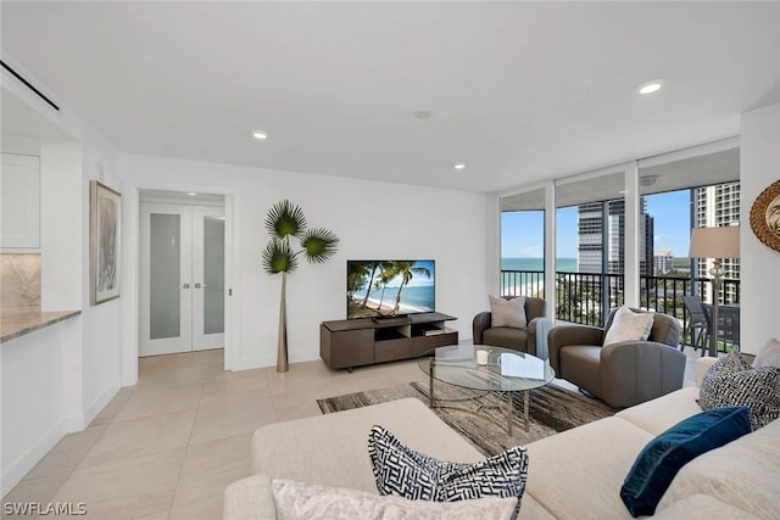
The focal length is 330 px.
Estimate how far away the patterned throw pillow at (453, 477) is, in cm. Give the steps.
Edges: (368, 456), (526, 480)
True span ≈ 38.2 cm
Span in the image = sqrt((526 - 368)^2 + (480 - 456)^2) = 160 px
Distance = focal length * true span / span in the image = 330 * 38.2 / 160 = 78.8 cm
